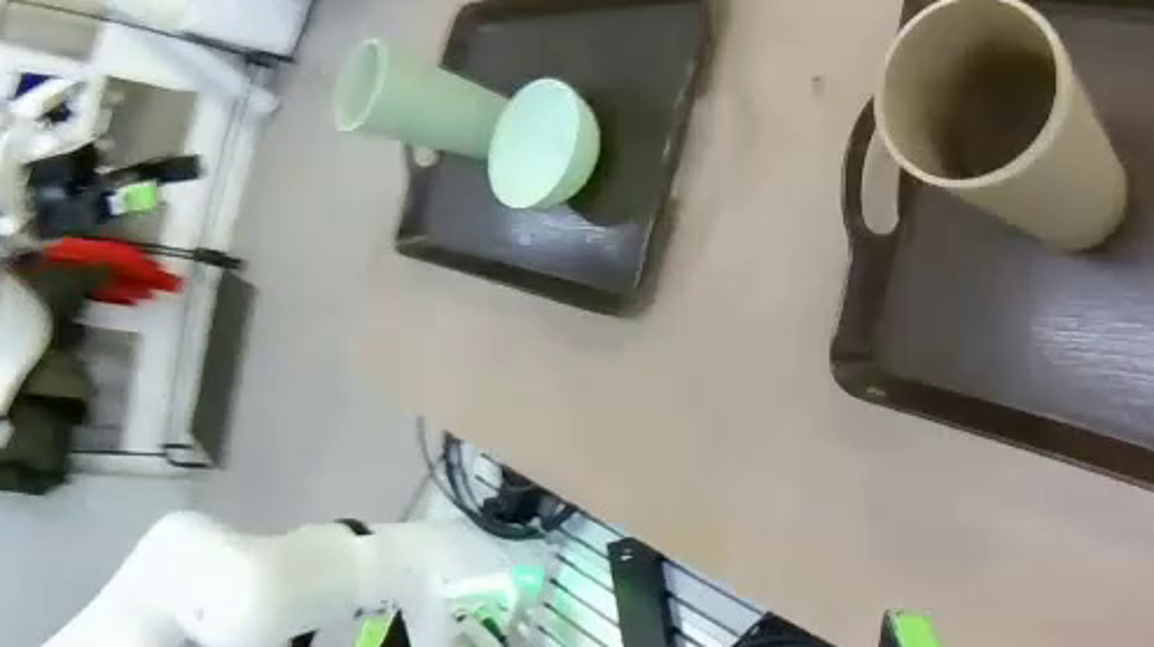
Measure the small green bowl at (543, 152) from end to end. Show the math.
True size ~ 11.0 cm
Endpoints: (525, 209), (566, 85)
Size in the image = sqrt((566 - 525)**2 + (209 - 85)**2) = 131 px
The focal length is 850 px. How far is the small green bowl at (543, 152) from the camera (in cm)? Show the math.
Distance = focal length * true size / size in the image = 850 * 11.0 / 131 = 71.4 cm
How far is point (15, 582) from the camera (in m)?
3.404
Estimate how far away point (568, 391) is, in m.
0.717
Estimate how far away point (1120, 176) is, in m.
0.383
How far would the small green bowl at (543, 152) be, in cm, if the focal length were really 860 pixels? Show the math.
Distance = focal length * true size / size in the image = 860 * 11.0 / 131 = 72.2 cm
